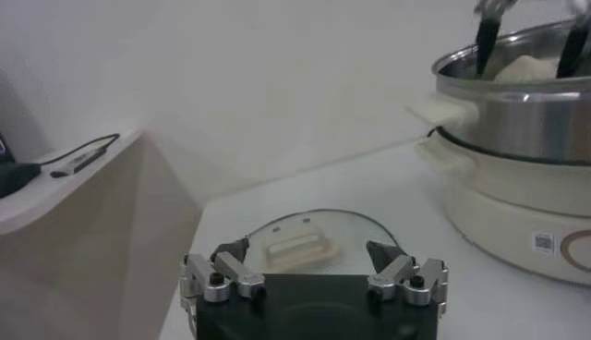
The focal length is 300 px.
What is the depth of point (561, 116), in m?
0.25
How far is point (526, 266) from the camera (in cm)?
33.6
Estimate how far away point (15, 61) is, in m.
0.59
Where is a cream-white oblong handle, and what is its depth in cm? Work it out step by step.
Pixel: (450, 163)
Edges: (436, 171), (450, 149)
Span in pixels = √((450 − 436)² + (171 − 149)²) = 26 px
Physical span ≈ 3.2 cm
Depth = focal length × physical span ÷ span in pixels = 300 × 3.2 ÷ 26 = 36.9 cm
